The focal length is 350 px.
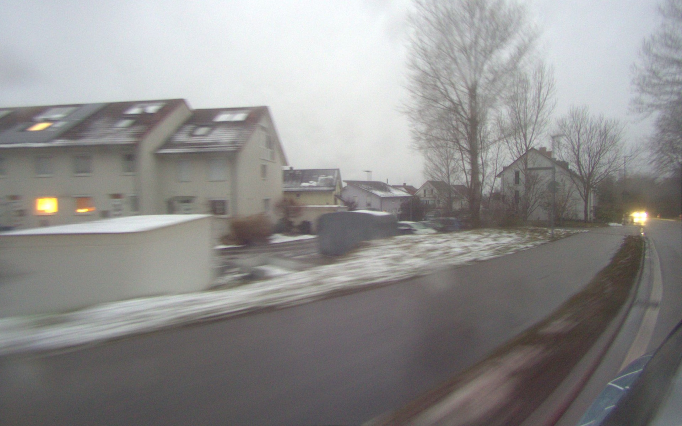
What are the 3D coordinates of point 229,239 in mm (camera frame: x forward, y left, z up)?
(23225, 7003, -1958)

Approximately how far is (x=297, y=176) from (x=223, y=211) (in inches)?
1143

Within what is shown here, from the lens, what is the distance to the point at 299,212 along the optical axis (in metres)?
32.4

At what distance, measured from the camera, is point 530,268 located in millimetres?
8399

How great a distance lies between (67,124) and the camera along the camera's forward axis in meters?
26.2

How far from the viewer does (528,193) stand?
44.6m

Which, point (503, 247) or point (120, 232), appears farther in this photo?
point (503, 247)

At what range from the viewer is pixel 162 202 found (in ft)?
85.4

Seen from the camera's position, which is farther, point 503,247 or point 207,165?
point 207,165

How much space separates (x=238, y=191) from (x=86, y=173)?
10.6m

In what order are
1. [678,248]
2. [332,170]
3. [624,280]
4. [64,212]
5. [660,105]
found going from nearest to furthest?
1. [624,280]
2. [678,248]
3. [660,105]
4. [64,212]
5. [332,170]

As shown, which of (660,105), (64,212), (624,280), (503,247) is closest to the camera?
(624,280)

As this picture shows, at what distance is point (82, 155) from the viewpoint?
24.7 m

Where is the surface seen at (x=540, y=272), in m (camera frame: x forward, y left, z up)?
(7.86, -4.55, -1.37)

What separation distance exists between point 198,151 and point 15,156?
1339cm

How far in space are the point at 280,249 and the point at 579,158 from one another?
38253 millimetres

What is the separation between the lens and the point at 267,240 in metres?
25.2

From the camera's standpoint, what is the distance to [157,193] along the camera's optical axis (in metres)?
25.6

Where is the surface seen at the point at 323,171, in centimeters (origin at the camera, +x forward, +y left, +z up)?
(5397, 194, 556)

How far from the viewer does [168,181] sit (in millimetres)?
25881

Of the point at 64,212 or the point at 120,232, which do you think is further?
the point at 64,212

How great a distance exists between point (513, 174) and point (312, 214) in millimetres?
35147

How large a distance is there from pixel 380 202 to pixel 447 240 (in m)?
50.7
